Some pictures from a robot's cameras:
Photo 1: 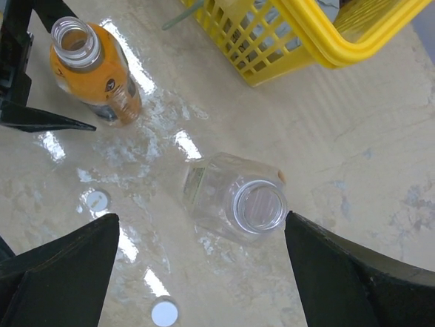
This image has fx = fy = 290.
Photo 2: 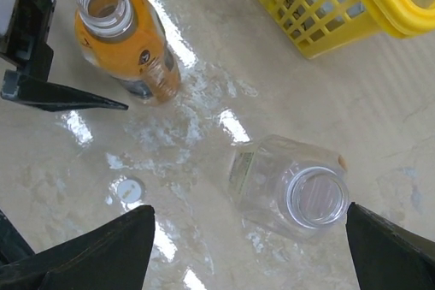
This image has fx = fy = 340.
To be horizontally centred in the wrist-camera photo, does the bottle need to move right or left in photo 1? right
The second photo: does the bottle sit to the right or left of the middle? left
